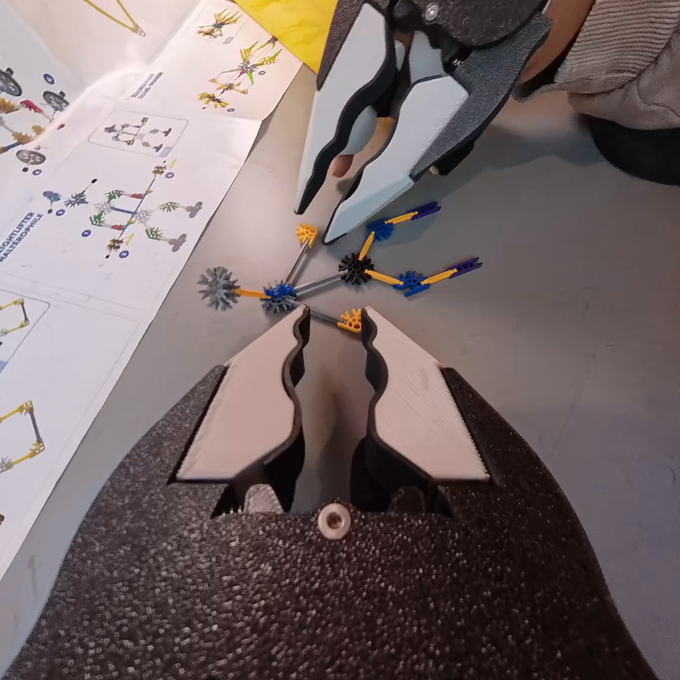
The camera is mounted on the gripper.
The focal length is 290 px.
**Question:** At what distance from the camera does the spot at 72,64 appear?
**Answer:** ~9.7 inches

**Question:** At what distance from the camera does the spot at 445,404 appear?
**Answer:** ~3.2 inches

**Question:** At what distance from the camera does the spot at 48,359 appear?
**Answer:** ~6.7 inches

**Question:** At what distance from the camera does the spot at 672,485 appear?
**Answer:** ~5.4 inches

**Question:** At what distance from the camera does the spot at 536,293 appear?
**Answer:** ~7.1 inches

